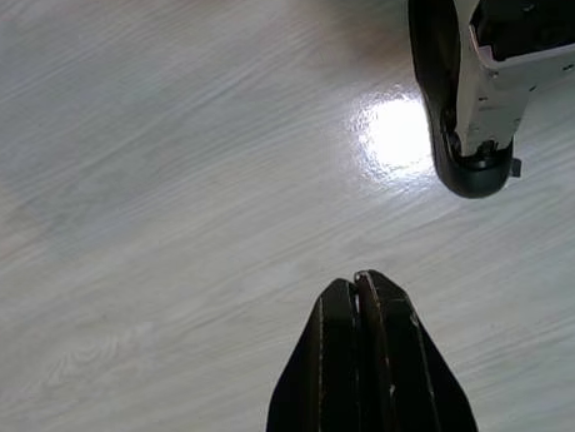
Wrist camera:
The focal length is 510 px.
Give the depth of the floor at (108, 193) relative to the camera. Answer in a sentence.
The distance from the camera to the floor at (108, 193) comes out to 0.486m.
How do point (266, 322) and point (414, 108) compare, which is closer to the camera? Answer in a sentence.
Looking at point (266, 322) and point (414, 108), what sits nearer the lens is point (414, 108).
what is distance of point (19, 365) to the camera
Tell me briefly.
Looking through the camera, point (19, 365) is about 0.571m away.
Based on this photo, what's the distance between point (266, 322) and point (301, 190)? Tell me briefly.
Between point (266, 322) and point (301, 190), the distance is 0.146m.
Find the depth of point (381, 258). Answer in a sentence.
Relative to the camera, point (381, 258) sits at a depth of 0.483m.
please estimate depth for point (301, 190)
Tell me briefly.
Point (301, 190) sits 0.469m from the camera.
